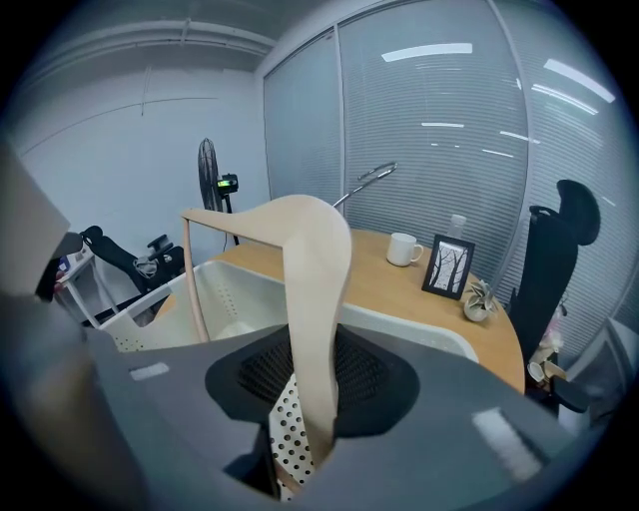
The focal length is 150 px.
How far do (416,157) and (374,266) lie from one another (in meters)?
0.668

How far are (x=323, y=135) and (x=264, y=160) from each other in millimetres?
915

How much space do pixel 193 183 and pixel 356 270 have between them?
1802 millimetres

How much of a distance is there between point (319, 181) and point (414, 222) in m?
0.758

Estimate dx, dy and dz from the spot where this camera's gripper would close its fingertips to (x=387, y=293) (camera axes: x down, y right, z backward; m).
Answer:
(0.045, 0.177, -0.242)

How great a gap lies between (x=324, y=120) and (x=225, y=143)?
1.143 meters

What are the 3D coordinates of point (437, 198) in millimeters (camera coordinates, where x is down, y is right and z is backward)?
(-293, 618, -643)

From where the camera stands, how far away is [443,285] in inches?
12.55

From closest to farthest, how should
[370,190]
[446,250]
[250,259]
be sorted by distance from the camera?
[446,250] → [250,259] → [370,190]

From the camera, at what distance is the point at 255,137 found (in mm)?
1392

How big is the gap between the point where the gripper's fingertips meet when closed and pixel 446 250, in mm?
394

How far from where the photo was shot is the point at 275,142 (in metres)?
1.304

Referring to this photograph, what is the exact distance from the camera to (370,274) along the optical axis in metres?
0.426

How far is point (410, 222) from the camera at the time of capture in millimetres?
791

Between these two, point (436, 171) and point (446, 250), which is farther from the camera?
point (436, 171)

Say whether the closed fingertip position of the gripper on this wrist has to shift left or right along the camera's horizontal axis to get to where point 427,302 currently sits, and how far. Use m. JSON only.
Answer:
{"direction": "right", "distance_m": 0.268}

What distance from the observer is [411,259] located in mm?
444

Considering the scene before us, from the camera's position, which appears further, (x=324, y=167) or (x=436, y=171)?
(x=324, y=167)

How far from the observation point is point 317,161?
107.2 cm

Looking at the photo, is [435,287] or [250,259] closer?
[435,287]

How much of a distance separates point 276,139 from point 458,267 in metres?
1.733

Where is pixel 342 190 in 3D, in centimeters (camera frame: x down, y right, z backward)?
(-45.5, 16.9, -101.6)

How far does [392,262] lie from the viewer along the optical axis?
468 mm

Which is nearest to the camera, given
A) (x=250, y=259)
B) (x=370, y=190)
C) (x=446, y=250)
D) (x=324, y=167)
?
(x=446, y=250)

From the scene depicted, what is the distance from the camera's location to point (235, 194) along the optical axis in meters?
1.519

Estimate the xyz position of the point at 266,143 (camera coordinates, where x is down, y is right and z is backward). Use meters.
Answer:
(-1.236, -0.589, -1.409)

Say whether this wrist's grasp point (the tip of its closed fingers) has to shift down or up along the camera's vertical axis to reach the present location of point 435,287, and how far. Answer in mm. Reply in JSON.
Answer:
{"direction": "down", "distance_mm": 34}
